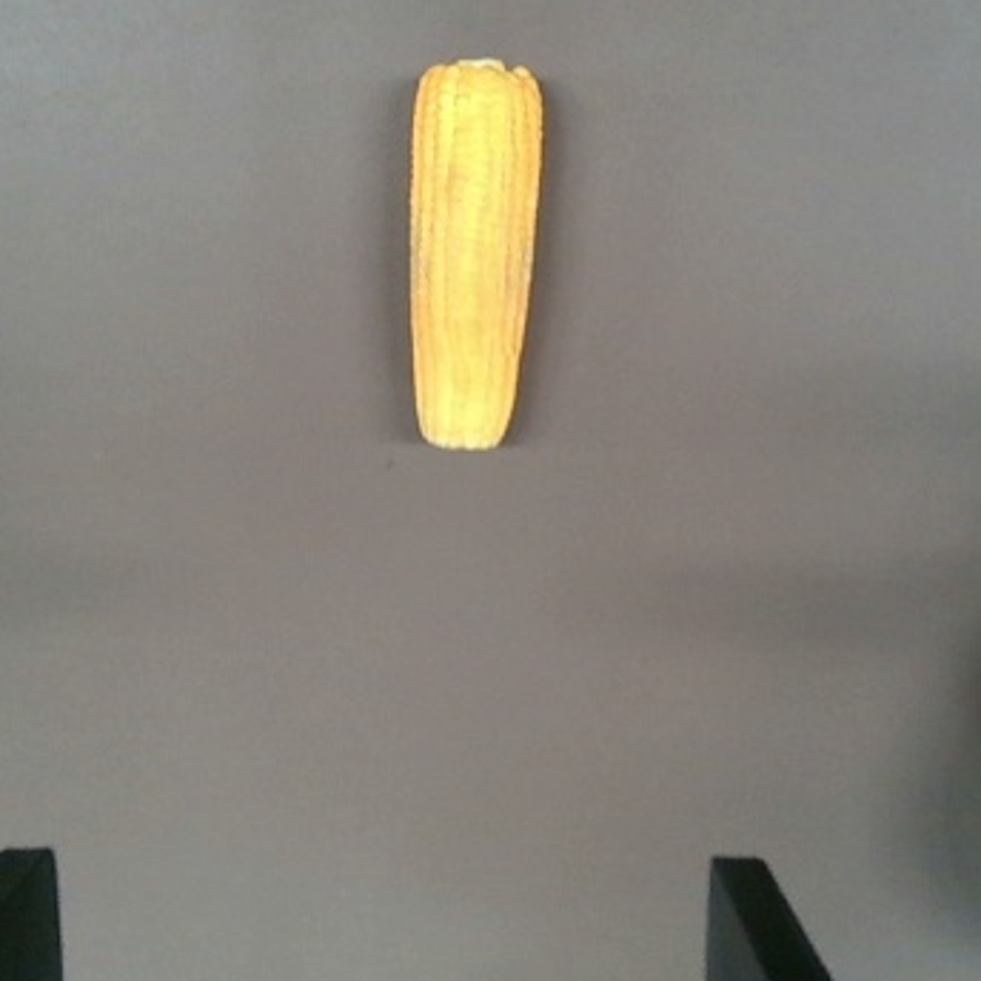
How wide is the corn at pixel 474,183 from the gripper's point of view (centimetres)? 4.9 cm.
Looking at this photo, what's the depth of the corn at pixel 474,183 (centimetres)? 42.2 cm.
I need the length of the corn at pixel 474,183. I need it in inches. 6.0 in.
